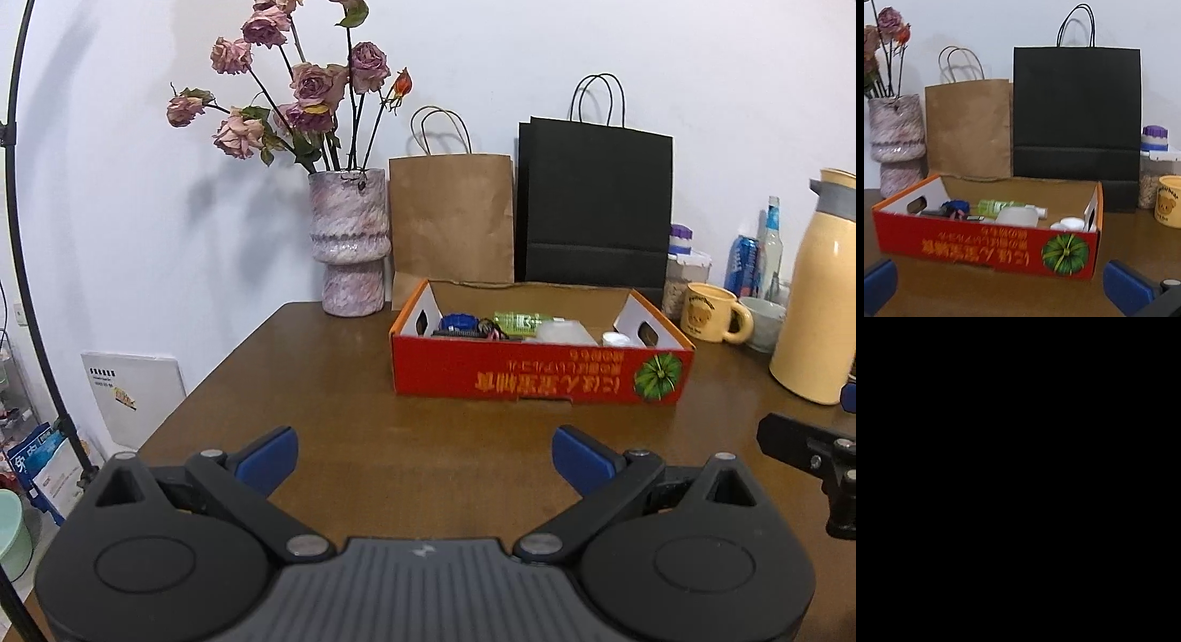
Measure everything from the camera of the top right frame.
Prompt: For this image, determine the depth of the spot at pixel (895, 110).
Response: The spot at pixel (895, 110) is at a depth of 64.4 cm.

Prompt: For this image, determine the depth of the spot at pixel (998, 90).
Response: The spot at pixel (998, 90) is at a depth of 67.4 cm.

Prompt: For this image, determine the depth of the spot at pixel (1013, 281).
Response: The spot at pixel (1013, 281) is at a depth of 37.8 cm.

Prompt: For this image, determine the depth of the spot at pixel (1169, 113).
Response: The spot at pixel (1169, 113) is at a depth of 68.4 cm.

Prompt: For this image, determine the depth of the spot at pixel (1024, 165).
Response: The spot at pixel (1024, 165) is at a depth of 63.3 cm.

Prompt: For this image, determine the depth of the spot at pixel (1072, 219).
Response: The spot at pixel (1072, 219) is at a depth of 53.0 cm.

